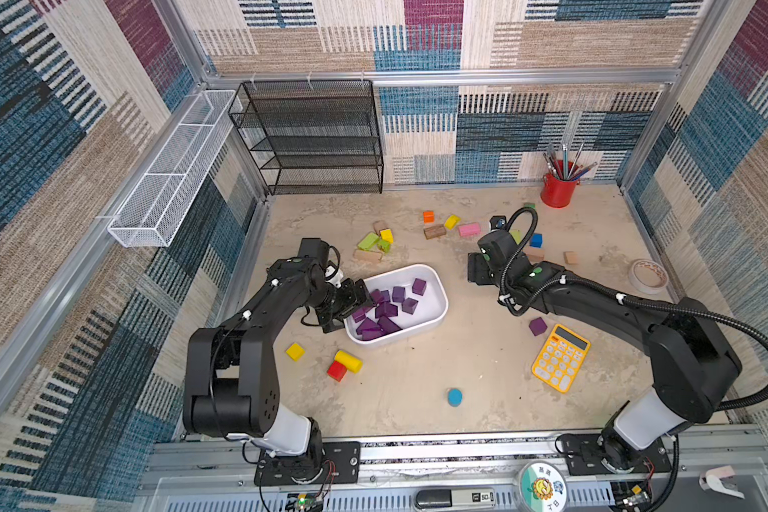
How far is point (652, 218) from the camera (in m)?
1.140
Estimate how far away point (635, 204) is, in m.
1.229
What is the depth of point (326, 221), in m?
1.155
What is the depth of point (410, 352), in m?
0.893
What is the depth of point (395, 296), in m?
0.961
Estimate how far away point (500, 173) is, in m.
1.248
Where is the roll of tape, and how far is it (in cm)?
(641, 287), 97.8 cm
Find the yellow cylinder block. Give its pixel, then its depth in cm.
(350, 362), 86.0 cm
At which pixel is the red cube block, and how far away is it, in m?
(336, 371), 0.854 m
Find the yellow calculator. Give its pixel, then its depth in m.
(562, 358), 0.868 m
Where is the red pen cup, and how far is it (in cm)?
(555, 192), 115.9 cm
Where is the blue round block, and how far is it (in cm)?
(455, 396), 81.6 cm
